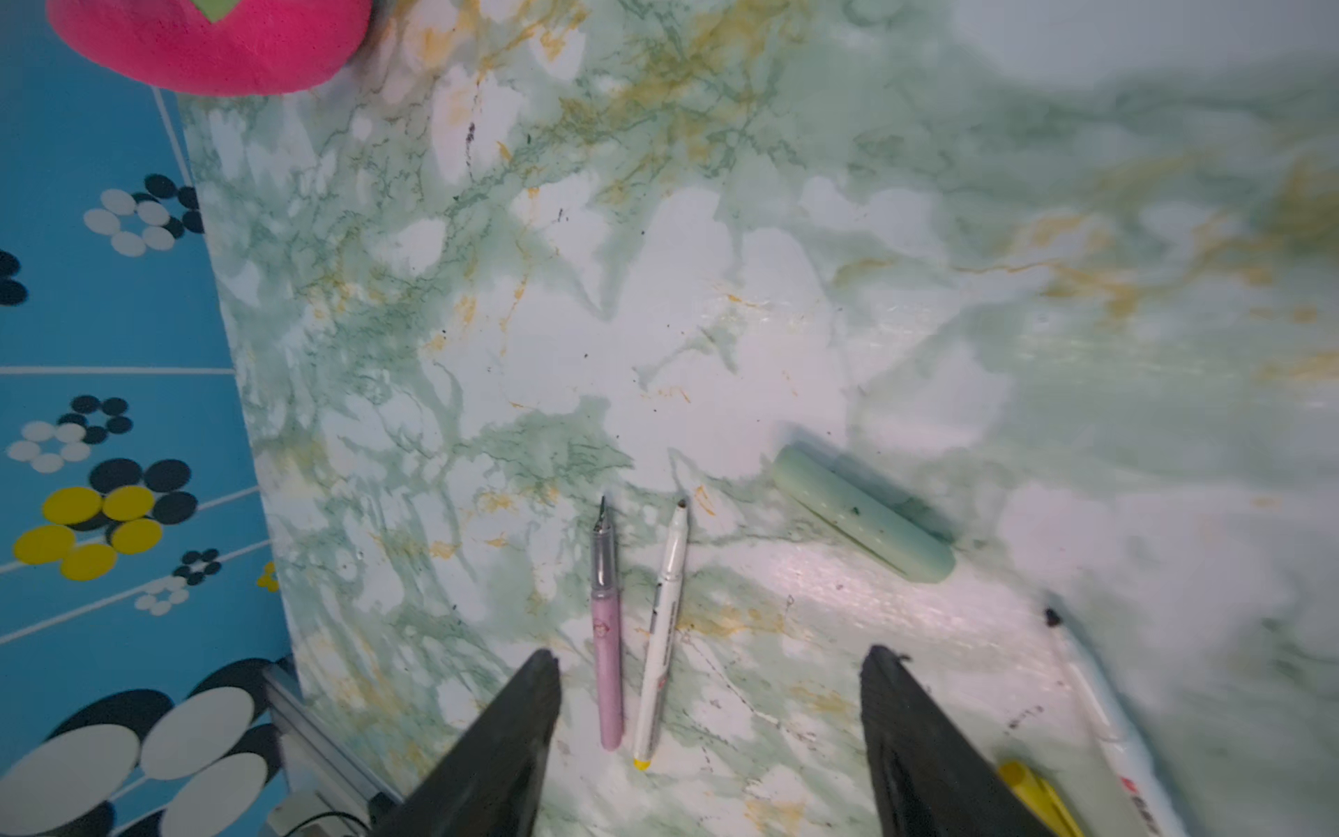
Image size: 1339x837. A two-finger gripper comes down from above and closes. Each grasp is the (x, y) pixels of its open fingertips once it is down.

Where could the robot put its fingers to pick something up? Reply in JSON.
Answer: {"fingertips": [[636, 624], [696, 661]]}

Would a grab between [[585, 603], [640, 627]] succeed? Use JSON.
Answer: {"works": true}

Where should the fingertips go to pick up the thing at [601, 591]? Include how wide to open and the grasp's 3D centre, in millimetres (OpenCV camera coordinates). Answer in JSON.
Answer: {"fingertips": [[585, 614], [638, 638]], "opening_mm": 31, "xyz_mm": [-45, 95, 216]}

